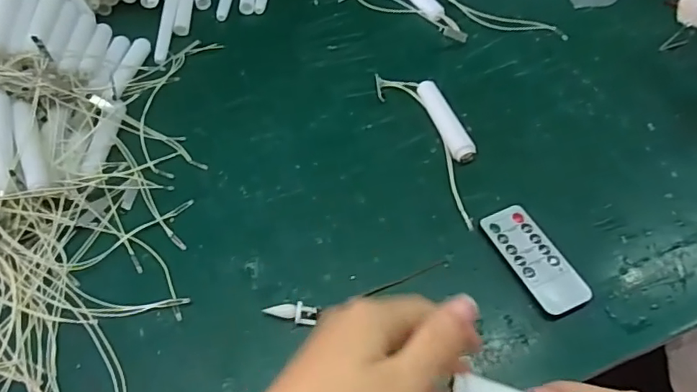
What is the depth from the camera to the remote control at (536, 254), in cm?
37.8
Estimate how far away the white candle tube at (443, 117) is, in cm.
46.1
